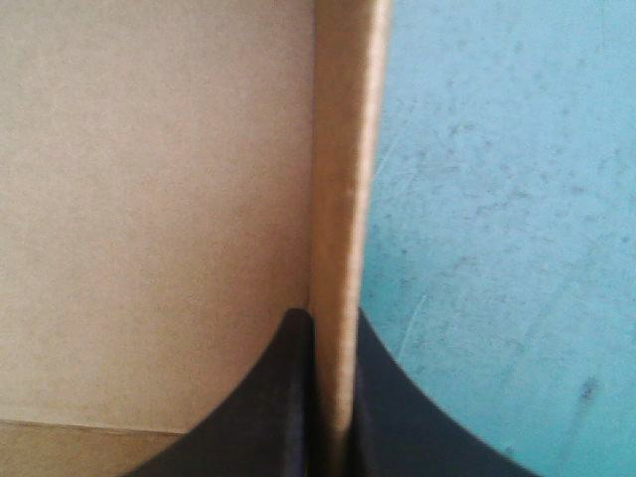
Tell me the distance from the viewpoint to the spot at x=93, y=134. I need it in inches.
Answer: Seen from the camera, the spot at x=93, y=134 lies at a depth of 6.4 in.
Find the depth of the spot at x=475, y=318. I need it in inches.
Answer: The distance between the lens and the spot at x=475, y=318 is 7.2 in.
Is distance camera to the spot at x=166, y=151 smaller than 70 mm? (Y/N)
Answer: N.
